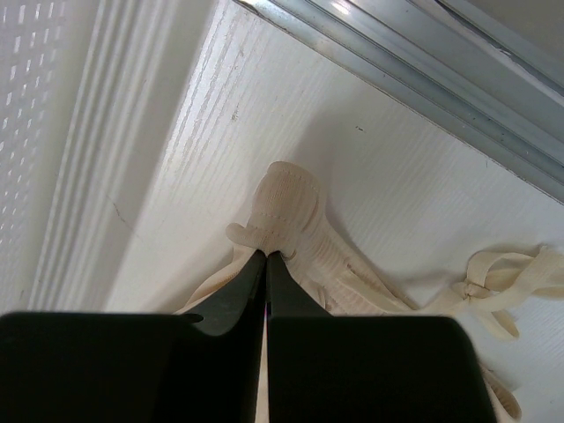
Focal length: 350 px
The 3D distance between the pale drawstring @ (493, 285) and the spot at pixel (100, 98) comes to 26.3 cm.
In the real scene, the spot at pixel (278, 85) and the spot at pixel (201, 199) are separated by 8.3 cm, point to point.
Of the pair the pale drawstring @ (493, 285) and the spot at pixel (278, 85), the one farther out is the pale drawstring @ (493, 285).
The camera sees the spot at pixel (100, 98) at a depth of 18.9 cm.
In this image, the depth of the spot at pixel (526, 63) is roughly 18.9 cm.
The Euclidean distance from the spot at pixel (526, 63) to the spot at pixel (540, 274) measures 12.4 cm.
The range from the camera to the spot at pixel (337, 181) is 20.6 cm.
